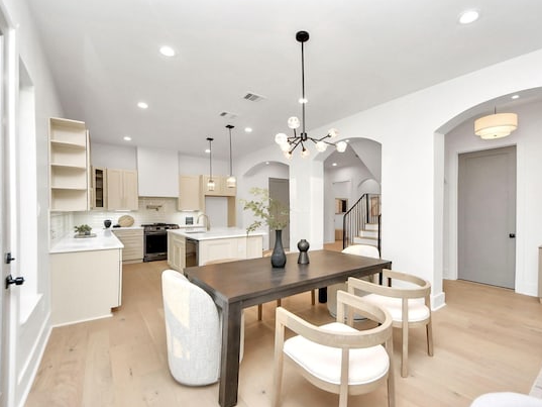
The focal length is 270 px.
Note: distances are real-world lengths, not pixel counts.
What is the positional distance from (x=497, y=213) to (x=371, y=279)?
2891 millimetres

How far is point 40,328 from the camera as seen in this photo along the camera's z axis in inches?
98.1

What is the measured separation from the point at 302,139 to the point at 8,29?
2.04 metres

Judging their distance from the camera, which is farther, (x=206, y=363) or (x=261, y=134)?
(x=261, y=134)

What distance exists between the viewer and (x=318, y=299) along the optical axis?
143 inches

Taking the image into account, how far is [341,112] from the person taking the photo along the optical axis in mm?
4207

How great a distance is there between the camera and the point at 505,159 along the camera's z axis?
4006 millimetres

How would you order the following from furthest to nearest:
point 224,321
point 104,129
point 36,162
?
point 104,129 > point 36,162 > point 224,321

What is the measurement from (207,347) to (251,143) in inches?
195

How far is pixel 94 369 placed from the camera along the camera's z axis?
2208 millimetres

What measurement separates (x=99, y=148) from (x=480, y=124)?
7483 mm

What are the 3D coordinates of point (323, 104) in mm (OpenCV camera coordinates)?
(791, -1464, 3897)

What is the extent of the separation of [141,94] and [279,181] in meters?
5.14

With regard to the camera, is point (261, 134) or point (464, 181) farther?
point (261, 134)

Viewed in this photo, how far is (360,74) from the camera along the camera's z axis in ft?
9.82

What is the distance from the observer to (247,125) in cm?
493

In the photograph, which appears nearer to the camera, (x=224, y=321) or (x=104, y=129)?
(x=224, y=321)

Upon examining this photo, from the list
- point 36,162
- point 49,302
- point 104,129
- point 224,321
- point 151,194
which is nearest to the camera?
point 224,321

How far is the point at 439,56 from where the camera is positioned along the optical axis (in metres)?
2.57

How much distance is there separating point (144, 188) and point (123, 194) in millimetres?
476

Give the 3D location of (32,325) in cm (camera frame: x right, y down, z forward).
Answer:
(-185, 95, 219)

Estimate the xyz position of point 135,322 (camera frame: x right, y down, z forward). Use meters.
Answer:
(-1.51, 1.35, 3.10)

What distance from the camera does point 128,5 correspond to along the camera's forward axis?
82.0 inches
